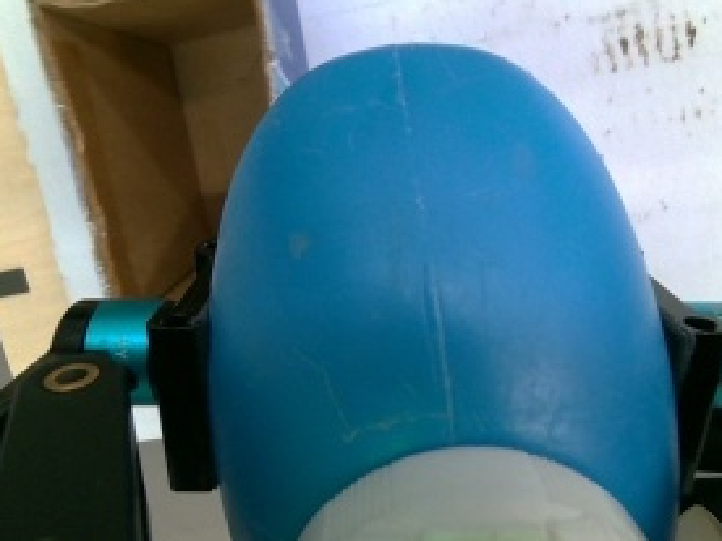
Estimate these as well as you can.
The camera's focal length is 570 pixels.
estimated depth of the spot at pixel (396, 327) (mm)	65
the spot at pixel (194, 437) observed depth (mm)	83
point-to-point distance the spot at pixel (396, 327)–the bottle at pixel (435, 312) (mm)	5
closest to lens, the spot at pixel (202, 27) or the bottle at pixel (435, 312)	bottle at pixel (435, 312)
measured depth of the spot at pixel (56, 521) (mm)	52
viewer distance to the spot at pixel (375, 367) (mm)	64
real distance the spot at pixel (194, 437) to the spot at pixel (98, 66) (mm)	262
farther one between the spot at pixel (200, 48) and the spot at pixel (98, 66)	spot at pixel (200, 48)
